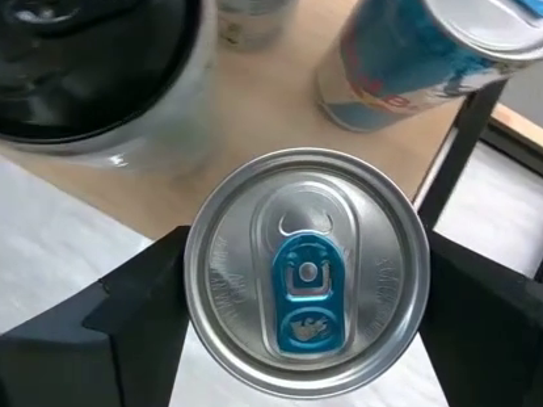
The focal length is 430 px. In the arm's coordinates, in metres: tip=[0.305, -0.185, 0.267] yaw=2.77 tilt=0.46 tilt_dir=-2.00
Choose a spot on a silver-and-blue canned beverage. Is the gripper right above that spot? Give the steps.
Silver-and-blue canned beverage: at (307, 269)
Going straight down, the gripper lands at: (309, 250)
Offset right in the picture ≈ -0.003 m
Offset up in the picture ≈ -0.002 m
Picture right, in the arm's axes = (cos(yaw), sin(yaw)) = (cos(2.77), sin(2.77)) = (-0.932, 0.363)
Picture up, in the arm's axes = (-sin(yaw), cos(yaw)) = (-0.363, -0.932)
Move = offset right × picture right + offset up × picture up = -0.003 × (-0.932, 0.363) + (-0.002) × (-0.363, -0.932) = (0.004, 0.001) m
Goal = tip + move = (0.305, -0.185) + (0.004, 0.001) = (0.309, -0.184) m
Length of the move = √(0.004² + 0.001²) = 0.004 m
Lined up (within 0.02 m)? 0.004 < 0.02, so yes
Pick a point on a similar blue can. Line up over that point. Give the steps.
Similar blue can: at (480, 21)
Going straight down, the gripper lands at: (309, 250)
Offset right in the picture ≈ 0.043 m
Offset up in the picture ≈ 0.058 m
Picture right, in the arm's axes = (cos(yaw), sin(yaw)) = (cos(2.77), sin(2.77)) = (-0.932, 0.363)
Picture up, in the arm's axes = (-sin(yaw), cos(yaw)) = (-0.363, -0.932)
Move = offset right × picture right + offset up × picture up = 0.043 × (-0.932, 0.363) + 0.058 × (-0.363, -0.932) = (-0.061, -0.038) m
Goal = tip + move = (0.305, -0.185) + (-0.061, -0.038) = (0.244, -0.223) m
Length of the move = √((-0.061)² + (-0.038)²) = 0.072 m
Already lined up (within 0.02 m)? 0.072 ≥ 0.02, so no
